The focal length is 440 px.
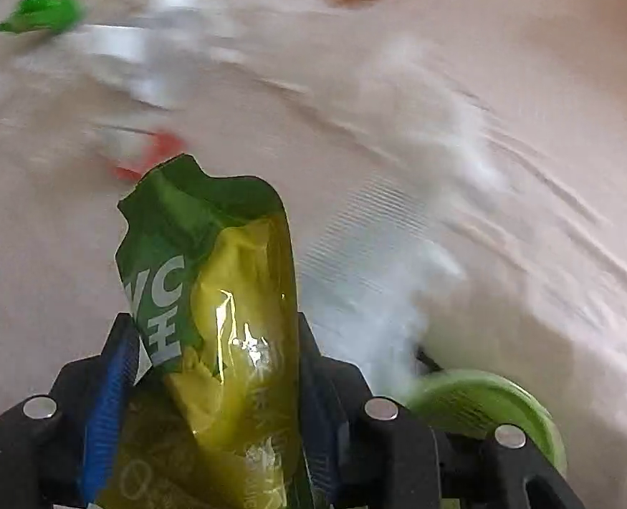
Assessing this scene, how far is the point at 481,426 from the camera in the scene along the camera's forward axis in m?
0.581

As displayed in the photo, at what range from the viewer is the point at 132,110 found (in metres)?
0.285

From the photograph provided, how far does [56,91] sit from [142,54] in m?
0.116

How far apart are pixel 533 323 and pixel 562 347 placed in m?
0.055

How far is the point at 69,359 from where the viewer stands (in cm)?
20.6

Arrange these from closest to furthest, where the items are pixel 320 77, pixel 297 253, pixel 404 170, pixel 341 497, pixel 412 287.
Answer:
pixel 341 497 < pixel 297 253 < pixel 404 170 < pixel 320 77 < pixel 412 287

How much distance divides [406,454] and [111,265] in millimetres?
208

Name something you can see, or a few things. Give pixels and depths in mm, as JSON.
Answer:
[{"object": "green round bin", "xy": [483, 410], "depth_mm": 553}]

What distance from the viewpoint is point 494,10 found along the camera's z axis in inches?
31.61

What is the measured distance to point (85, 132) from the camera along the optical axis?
27.8cm

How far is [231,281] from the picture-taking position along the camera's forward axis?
10.2 centimetres

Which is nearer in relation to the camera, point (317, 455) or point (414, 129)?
point (317, 455)

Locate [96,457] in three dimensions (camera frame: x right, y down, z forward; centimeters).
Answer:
(-3.9, 4.0, 7.0)

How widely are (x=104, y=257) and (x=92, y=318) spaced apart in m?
0.038

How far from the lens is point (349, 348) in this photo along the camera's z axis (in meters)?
0.269

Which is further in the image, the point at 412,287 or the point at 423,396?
the point at 423,396

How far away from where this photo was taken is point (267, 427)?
0.099 m

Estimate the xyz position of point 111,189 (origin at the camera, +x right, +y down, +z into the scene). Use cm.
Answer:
(-12.6, -4.0, 25.4)
